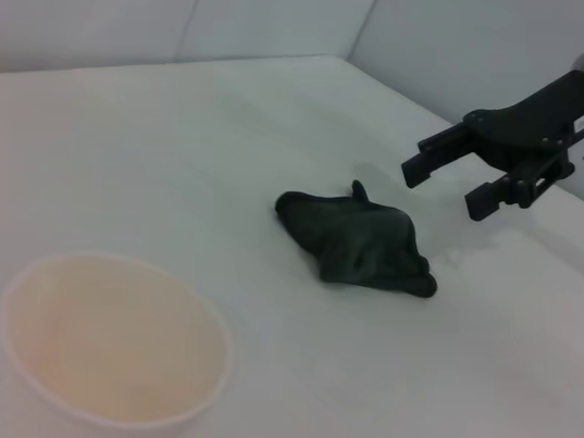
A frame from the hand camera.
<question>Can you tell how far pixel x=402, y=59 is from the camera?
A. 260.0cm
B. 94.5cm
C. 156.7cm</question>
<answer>B. 94.5cm</answer>
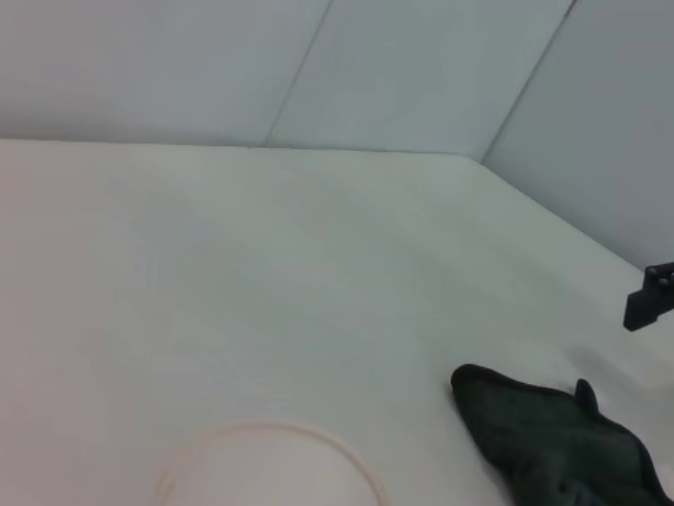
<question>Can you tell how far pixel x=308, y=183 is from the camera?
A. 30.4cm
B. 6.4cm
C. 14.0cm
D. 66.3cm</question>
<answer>D. 66.3cm</answer>
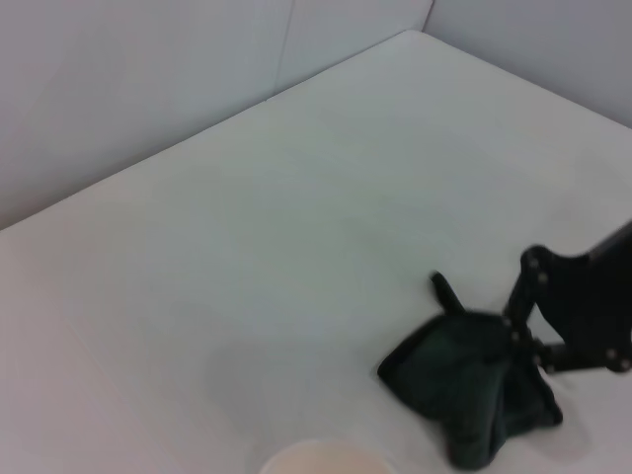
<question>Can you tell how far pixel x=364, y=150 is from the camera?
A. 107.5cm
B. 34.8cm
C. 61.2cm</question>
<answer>C. 61.2cm</answer>
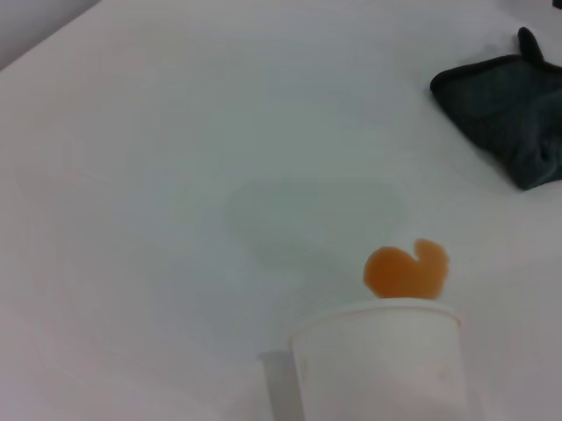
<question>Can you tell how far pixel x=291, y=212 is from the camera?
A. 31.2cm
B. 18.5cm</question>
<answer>A. 31.2cm</answer>
